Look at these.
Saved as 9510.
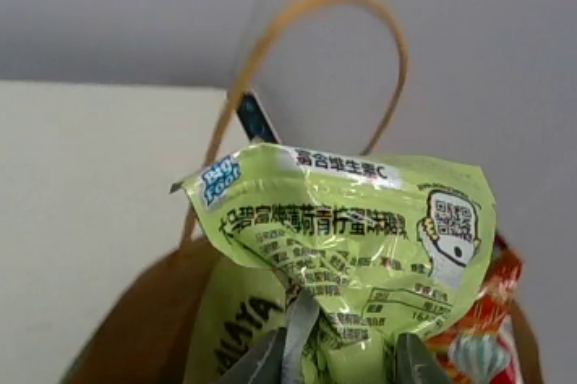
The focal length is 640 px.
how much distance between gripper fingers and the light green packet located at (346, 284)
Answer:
The light green packet located at (346, 284) is 1.6cm away.
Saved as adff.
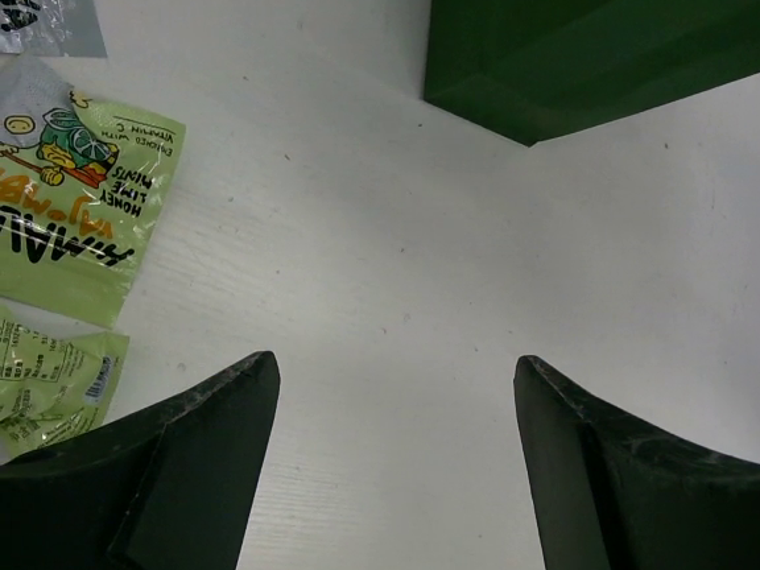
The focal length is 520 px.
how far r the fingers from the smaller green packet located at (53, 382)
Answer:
The gap is 16.1cm.
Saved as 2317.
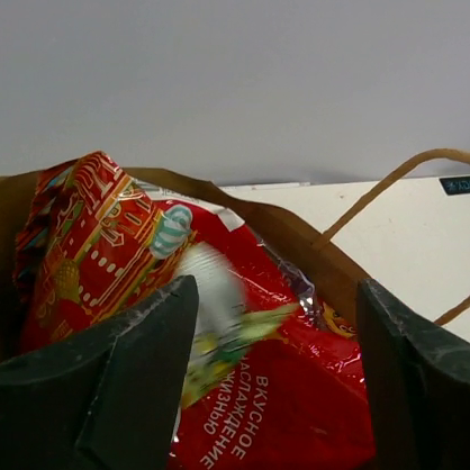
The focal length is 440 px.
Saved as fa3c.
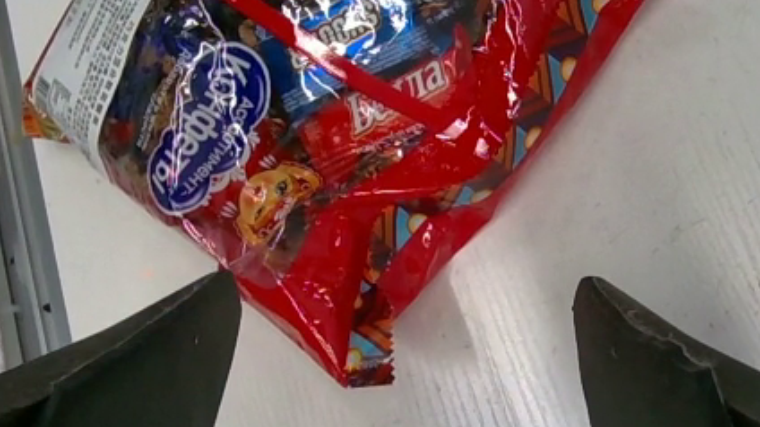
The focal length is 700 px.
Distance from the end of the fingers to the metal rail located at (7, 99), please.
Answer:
That's about 33.5cm.
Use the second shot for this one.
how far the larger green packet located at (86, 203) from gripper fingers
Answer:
17.5cm in a straight line.
